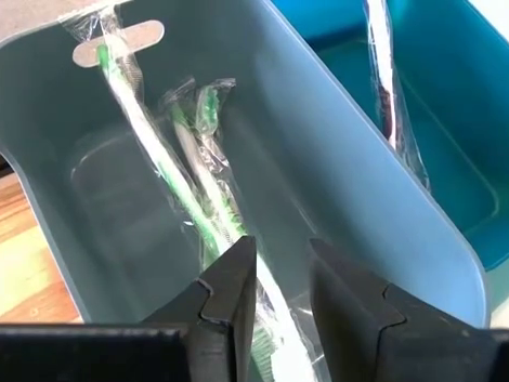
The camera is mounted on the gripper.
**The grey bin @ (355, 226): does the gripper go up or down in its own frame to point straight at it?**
down

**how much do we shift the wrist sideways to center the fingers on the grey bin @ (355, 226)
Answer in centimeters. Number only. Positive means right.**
4.7

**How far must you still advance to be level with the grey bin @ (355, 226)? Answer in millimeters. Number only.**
75

